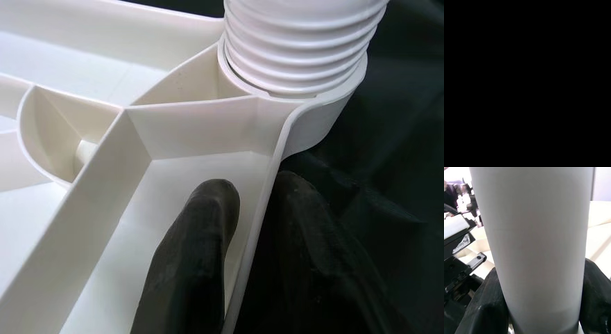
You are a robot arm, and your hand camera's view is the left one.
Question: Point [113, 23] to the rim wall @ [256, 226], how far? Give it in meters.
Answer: 0.151

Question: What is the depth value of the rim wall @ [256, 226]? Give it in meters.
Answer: 0.075

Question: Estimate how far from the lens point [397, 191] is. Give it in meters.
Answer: 0.115

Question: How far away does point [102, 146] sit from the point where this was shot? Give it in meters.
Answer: 0.113

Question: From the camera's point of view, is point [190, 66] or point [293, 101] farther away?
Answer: point [190, 66]

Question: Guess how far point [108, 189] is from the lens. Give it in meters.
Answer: 0.121

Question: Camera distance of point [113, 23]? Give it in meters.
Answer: 0.163

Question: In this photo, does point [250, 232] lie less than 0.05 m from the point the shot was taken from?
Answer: No

